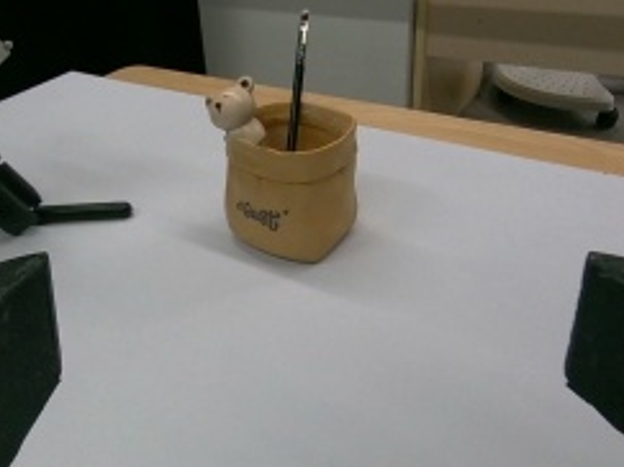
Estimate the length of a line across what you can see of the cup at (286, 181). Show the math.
True size ≈ 7.7 cm
Edges: (228, 179), (356, 184)
Apparent size = √((356 − 228)² + (184 − 179)²) = 128 px
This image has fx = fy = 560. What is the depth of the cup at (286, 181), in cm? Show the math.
Depth = focal length × true size / apparent size = 560 × 7.7 / 128 = 33.7 cm
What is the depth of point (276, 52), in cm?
169.8
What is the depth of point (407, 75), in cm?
154.1
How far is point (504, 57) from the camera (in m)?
1.413
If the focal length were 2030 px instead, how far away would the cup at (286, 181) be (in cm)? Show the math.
Depth = focal length × true size / apparent size = 2030 × 7.7 / 128 = 122.1 cm
